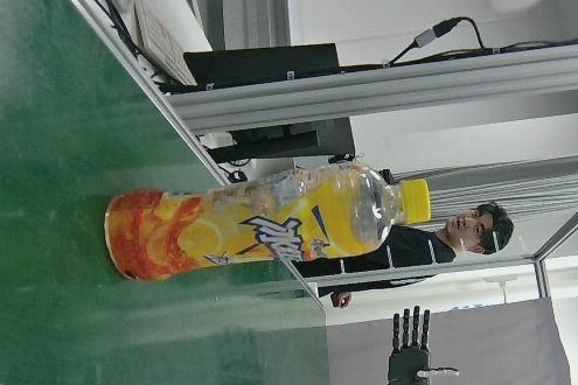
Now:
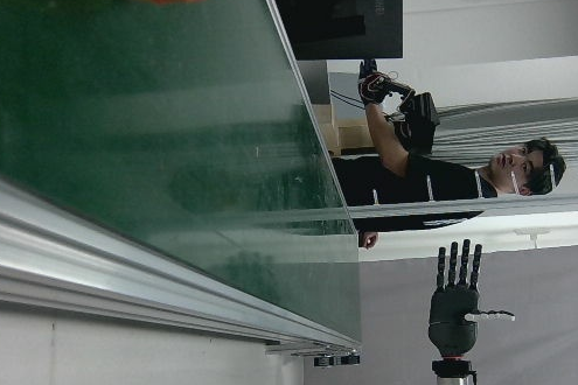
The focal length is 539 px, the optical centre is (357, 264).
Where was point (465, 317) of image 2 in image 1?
[417, 374]
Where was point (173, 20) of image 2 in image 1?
hidden
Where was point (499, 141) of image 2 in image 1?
[460, 201]
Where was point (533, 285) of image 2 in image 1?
[484, 338]
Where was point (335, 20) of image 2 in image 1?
[293, 135]
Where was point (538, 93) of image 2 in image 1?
[495, 154]
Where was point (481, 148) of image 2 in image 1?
[445, 207]
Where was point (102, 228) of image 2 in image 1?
out of view
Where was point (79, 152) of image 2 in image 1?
[124, 363]
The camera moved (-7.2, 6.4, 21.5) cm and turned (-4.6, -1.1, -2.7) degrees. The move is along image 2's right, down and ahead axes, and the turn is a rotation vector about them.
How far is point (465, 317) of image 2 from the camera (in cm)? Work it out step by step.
In image 1: (417, 374)
Lens distortion: small
Corrected for the turn = (417, 374) rotated by (4.6, 1.1, 2.7) degrees = (422, 333)
Disparity in x = 422 − 465 = -43 px
Pixels from centre = 422 − 357 = 65 px
Depth = (focal length × move right − pixels from centre × move ahead) / disparity = (539 × (-7.2) − 65 × 21.5) / (-43) = (-3880.8 − 1397.5) / (-43) = -5278.3 / (-43) = 122.8 cm
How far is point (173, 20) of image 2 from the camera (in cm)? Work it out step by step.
In image 1: hidden, so can't triangulate
Estimated depth ≈ 23.7 cm
